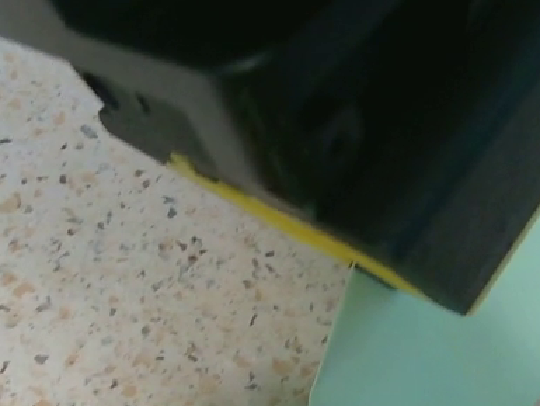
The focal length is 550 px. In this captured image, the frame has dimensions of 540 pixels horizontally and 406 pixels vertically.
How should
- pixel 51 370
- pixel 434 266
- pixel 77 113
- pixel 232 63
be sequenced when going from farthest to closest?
pixel 77 113 > pixel 51 370 > pixel 434 266 > pixel 232 63

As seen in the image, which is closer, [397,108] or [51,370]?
[397,108]

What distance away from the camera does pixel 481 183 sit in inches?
2.38

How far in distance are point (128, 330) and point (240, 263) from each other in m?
0.03

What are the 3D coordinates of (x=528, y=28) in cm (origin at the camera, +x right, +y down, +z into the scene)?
(2.9, -2.0, 6.2)

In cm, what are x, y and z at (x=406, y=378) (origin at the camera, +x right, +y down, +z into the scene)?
(3.6, 4.6, 13.9)

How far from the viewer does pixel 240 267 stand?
0.468 feet

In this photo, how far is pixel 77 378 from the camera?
128 millimetres

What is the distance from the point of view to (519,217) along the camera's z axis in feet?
0.26

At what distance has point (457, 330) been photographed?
146 millimetres

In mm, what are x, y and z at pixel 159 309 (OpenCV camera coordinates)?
(-27, 26, 136)

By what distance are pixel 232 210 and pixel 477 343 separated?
77 mm

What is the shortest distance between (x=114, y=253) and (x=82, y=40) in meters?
0.09

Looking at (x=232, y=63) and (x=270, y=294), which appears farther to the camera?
(x=270, y=294)

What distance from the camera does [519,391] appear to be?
0.478ft

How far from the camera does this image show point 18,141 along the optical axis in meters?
0.14

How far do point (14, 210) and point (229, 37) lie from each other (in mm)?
112

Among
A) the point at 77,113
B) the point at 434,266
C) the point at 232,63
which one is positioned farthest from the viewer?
the point at 77,113

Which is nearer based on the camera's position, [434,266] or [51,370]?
[434,266]

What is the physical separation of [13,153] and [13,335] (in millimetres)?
44

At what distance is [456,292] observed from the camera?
0.230 ft

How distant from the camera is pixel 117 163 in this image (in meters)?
0.14
